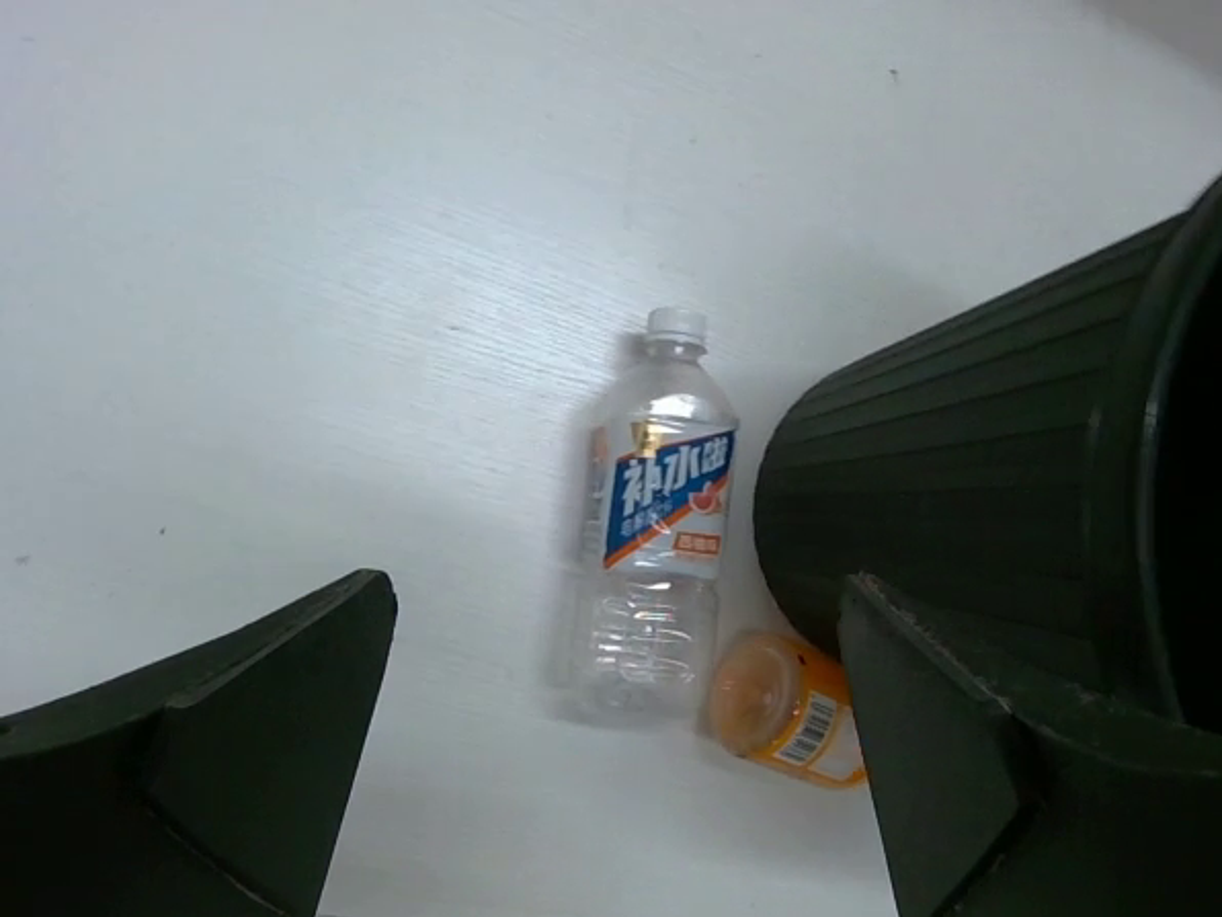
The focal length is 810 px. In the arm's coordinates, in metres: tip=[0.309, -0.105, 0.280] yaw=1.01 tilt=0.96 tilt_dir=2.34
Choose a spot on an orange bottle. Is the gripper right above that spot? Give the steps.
Orange bottle: at (782, 698)
Going straight down, the gripper lands at: (458, 552)
Error right in the picture ~ 0.146 m
Error up in the picture ~ -0.069 m
Picture right, in the arm's axes = (cos(yaw), sin(yaw)) = (cos(1.01), sin(1.01)) = (0.532, 0.847)
Picture up, in the arm's axes = (-sin(yaw), cos(yaw)) = (-0.847, 0.532)
Move = error right * picture right + error up * picture up = 0.146 * (0.532, 0.847) + (-0.069) * (-0.847, 0.532) = (0.136, 0.087) m
New position = tip + move = (0.309, -0.105) + (0.136, 0.087) = (0.445, -0.018) m
Distance to move = sqrt(0.136**2 + 0.087**2) = 0.161 m
Lined up (within 0.02 m)? 0.161 >= 0.02, so no
